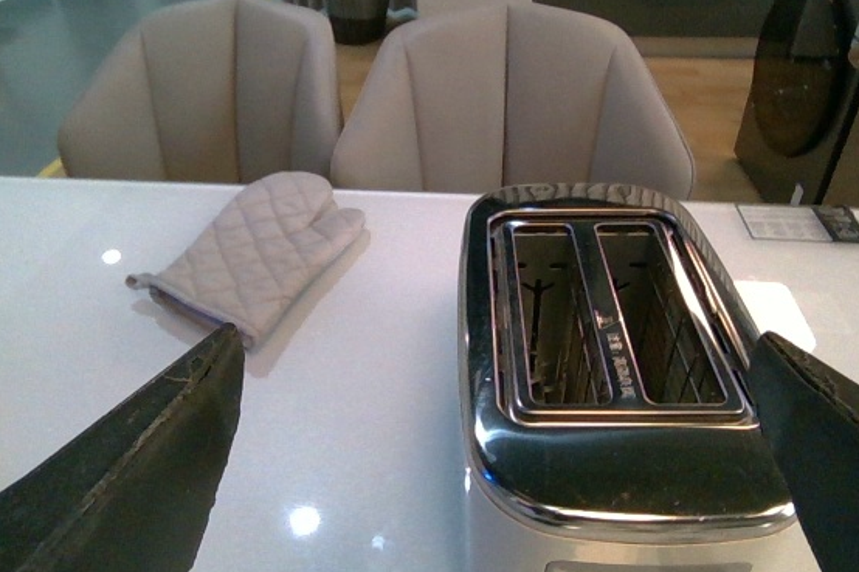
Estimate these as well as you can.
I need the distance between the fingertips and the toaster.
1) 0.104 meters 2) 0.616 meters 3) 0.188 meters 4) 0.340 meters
3
